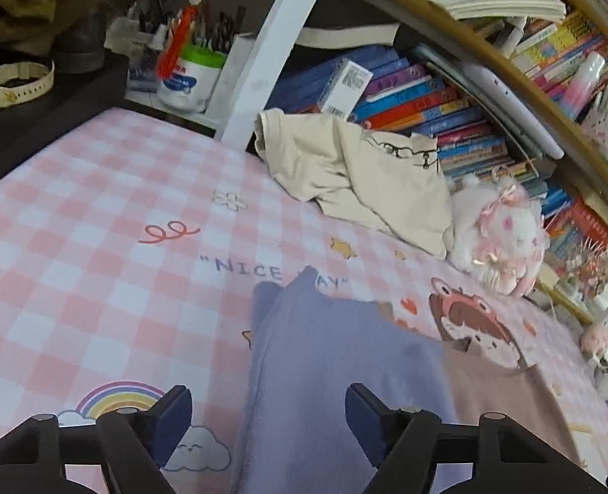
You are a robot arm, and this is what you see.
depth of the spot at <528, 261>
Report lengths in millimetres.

579

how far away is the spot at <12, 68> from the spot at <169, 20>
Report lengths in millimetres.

342

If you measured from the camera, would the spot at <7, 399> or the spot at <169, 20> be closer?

spot at <7, 399>

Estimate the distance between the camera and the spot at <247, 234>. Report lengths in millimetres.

380

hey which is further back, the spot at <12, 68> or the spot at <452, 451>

spot at <12, 68>

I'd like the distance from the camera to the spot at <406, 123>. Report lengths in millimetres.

608

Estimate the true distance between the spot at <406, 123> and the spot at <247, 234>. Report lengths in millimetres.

378

